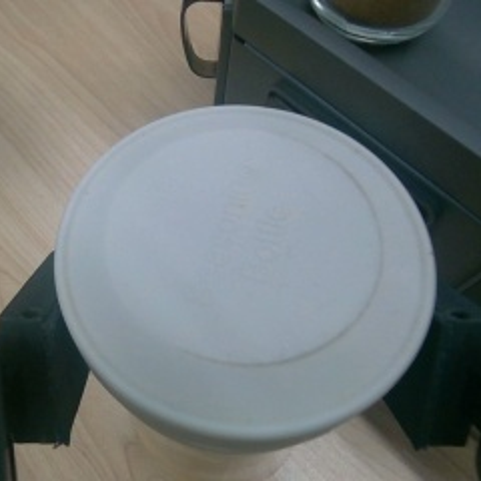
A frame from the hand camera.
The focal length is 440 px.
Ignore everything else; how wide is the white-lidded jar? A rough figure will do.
6 cm

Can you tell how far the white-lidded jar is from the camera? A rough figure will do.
7 cm

